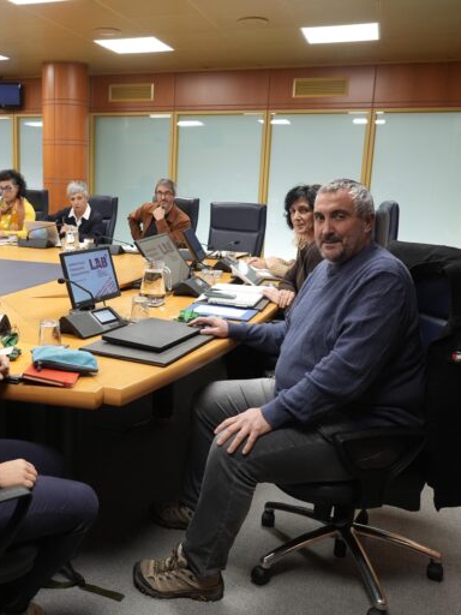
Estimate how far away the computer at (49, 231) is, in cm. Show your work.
Edges: (26, 233), (59, 233)
Actual size ~ 30.5 cm
Apparent size = 59 - 26 = 33 px
Focal length ~ 610 px
Depth = focal length * actual size / apparent size = 610 * 30.5 / 33 = 563.8 cm
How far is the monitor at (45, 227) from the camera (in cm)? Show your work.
Edges: (26, 233), (59, 233)
Actual size ~ 29.8 cm
Apparent size = 59 - 26 = 33 px
Depth = focal length * actual size / apparent size = 610 * 29.8 / 33 = 550.8 cm
